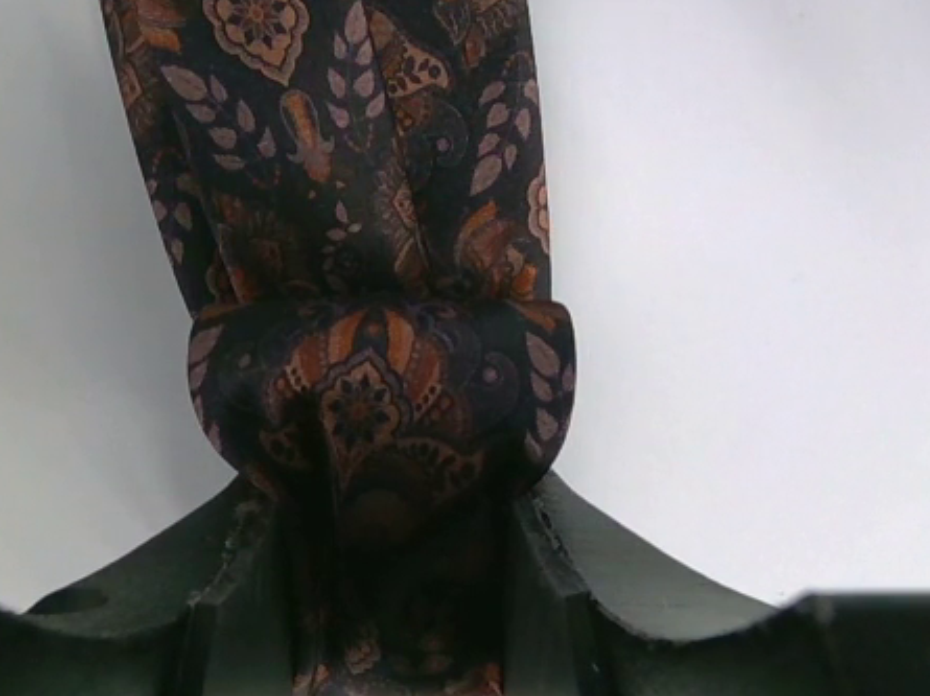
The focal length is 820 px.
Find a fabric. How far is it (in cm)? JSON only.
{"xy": [316, 15], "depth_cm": 12.1}
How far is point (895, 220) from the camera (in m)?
0.15
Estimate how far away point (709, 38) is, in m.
0.14
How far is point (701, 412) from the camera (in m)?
0.16
